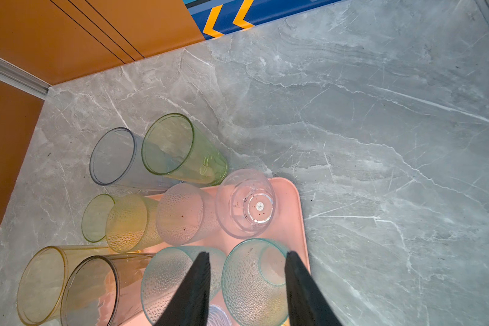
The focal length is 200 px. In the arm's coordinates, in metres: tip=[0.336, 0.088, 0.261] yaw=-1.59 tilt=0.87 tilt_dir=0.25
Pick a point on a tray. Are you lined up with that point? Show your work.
Tray: at (280, 232)
Where the gripper would land if lowered straight down: (300, 242)
Offset right in the image ≈ -0.029 m
Offset up in the image ≈ 0.012 m
Image right, in the arm's axes = (cos(yaw), sin(yaw)) = (cos(-1.59), sin(-1.59)) = (-0.019, -1.000)
Image up, in the arm's axes = (-sin(yaw), cos(yaw)) = (1.000, -0.019)
Move = offset right × image right + offset up × image up = -0.029 × (-0.019, -1.000) + 0.012 × (1.000, -0.019) = (0.013, 0.029) m
Target = tip + move = (0.336, 0.088) + (0.013, 0.029) = (0.349, 0.117) m
Length of the move = √(0.013² + 0.029²) = 0.032 m
Lined up (within 0.02 m)? 0.032 ≥ 0.02, so no
